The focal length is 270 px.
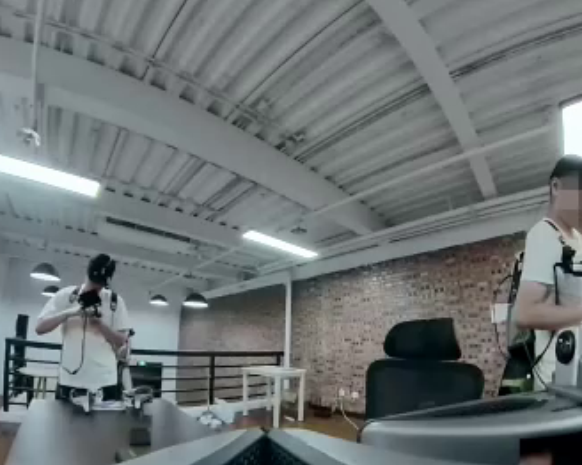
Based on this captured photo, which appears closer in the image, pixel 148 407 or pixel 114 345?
pixel 148 407

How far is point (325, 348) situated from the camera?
4.229m

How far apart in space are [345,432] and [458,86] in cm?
383.7

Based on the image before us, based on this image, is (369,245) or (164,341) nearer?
(369,245)

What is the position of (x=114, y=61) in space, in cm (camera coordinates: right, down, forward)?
(-123.6, -132.7, 161.2)

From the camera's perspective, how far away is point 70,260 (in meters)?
4.936

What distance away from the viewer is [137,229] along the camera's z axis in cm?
361.3

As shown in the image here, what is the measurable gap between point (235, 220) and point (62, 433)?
3707 millimetres

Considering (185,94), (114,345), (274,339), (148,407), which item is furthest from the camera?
(274,339)

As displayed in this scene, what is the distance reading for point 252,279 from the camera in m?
5.884

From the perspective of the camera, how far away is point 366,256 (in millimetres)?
4239

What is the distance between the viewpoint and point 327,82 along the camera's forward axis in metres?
1.993

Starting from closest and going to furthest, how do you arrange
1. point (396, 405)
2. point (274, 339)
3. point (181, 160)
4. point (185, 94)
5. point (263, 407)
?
point (396, 405), point (185, 94), point (181, 160), point (263, 407), point (274, 339)

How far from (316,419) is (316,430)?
0.517 m

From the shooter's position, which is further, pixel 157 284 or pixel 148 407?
pixel 157 284

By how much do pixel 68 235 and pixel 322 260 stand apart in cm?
473.0

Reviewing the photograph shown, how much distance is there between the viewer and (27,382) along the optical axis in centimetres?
213.4

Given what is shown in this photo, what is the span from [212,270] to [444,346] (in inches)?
211.03

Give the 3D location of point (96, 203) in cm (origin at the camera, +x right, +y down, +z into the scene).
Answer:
(-247.3, -47.1, 297.2)

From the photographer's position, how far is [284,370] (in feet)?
11.833

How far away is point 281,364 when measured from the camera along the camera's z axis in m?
4.646

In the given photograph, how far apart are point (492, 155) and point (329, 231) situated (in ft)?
8.518

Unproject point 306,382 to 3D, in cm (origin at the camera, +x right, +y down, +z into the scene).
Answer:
(31.3, 264.3, 424.7)
